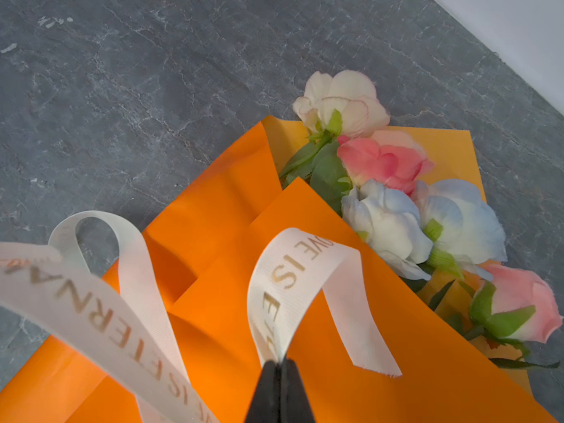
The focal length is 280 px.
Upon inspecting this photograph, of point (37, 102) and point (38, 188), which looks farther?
point (37, 102)

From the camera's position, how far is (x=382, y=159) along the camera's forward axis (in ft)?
0.766

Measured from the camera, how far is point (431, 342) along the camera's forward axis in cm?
18.8

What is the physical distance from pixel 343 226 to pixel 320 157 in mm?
82

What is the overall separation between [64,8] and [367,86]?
0.359 m

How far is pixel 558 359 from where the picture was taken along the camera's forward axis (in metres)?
0.248

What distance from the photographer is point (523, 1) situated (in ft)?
1.100

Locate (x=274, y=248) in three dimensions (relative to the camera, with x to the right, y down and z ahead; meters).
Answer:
(-0.003, 0.014, 0.111)

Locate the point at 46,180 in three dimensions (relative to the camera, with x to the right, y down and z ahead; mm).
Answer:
(-220, -27, 262)

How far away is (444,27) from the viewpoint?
37.0 cm

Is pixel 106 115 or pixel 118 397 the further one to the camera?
pixel 106 115

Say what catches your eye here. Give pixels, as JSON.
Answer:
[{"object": "white ribbon", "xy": [97, 317]}]

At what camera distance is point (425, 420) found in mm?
176

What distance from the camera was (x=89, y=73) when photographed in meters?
0.304

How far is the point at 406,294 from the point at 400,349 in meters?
0.034

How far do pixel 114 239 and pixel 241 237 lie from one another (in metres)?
0.125

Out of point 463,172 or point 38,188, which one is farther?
point 463,172

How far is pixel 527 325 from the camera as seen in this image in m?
0.214
